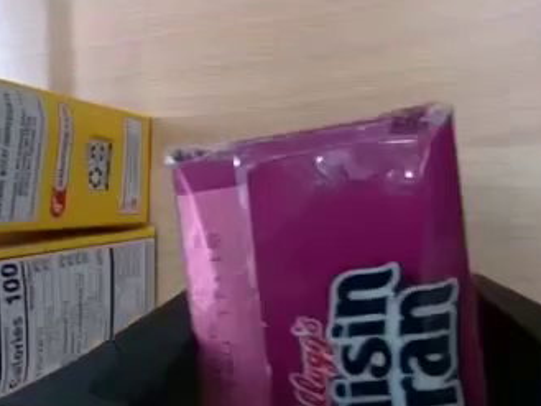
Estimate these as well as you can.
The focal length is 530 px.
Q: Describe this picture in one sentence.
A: A purple Kellogg's Raisin Bran package is held close to the camera by dark gripper fingers, with two yellow boxes to its left on a light wood-look surface.
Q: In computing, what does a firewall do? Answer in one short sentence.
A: It monitors network traffic and blocks connections that its rules don't allow.
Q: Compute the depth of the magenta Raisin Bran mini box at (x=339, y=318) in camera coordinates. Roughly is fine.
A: about 0.07 metres
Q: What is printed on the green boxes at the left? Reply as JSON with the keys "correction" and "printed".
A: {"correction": "The boxes at the left are yellow, not green.", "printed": "White label panels with small print, including a nutrition panel reading Calories 100"}
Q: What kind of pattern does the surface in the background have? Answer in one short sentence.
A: It has a pale, light-brown wood grain pattern.
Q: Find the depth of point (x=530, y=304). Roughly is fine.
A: about 0.09 metres
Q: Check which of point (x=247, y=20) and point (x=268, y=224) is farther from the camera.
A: point (x=247, y=20)
